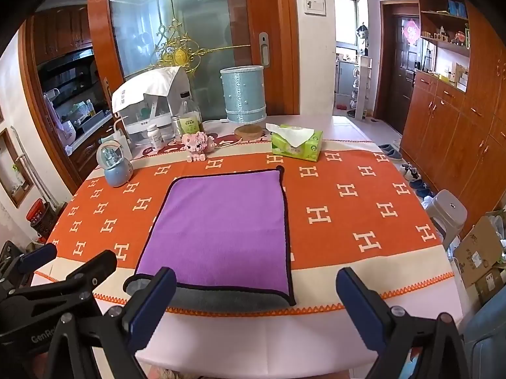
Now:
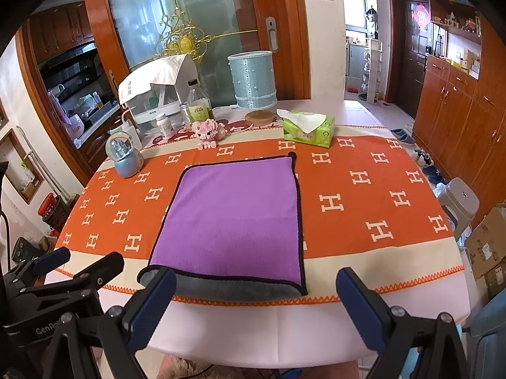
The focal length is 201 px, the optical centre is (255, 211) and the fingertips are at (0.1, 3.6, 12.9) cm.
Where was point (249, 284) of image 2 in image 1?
[237, 294]
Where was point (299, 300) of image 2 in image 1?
[287, 310]
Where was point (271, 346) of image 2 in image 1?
[260, 357]
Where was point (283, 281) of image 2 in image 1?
[272, 291]
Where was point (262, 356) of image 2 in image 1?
[251, 367]
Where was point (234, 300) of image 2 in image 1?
[221, 310]
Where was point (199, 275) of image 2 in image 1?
[185, 285]
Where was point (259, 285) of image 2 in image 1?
[247, 295]
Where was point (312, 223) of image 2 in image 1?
[299, 235]
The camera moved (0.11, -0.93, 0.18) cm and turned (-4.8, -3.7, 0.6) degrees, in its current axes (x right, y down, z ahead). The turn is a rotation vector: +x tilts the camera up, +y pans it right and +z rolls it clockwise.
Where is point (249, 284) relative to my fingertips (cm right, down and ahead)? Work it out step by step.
Match in image 1: (237, 294)
Lens distortion: small
Corrected for the turn = (237, 294) rotated by (4.8, 3.7, -0.6) degrees = (251, 275)
Parallax in y = 275 - 284 = -9 px, too small to triangulate
Depth: about 28.8 cm
Right of the camera: about -0.9 cm
Down from the camera: about 11.0 cm
Offset = (right, down, depth) - fingertips = (-0.9, 11.0, 28.8) - (0.1, 3.6, 12.9) = (-1.0, 7.4, 15.9) cm
Between the fingers? no
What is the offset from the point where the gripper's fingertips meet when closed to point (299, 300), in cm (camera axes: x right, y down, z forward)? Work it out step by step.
Match in image 1: (287, 310)
Lens distortion: too large to triangulate
Depth: about 28.1 cm
Right of the camera: about 6.6 cm
Down from the camera: about 13.7 cm
Offset = (right, down, depth) - fingertips = (6.6, 13.7, 28.1) - (0.1, 3.6, 12.9) = (6.5, 10.1, 15.2) cm
Between the fingers? no
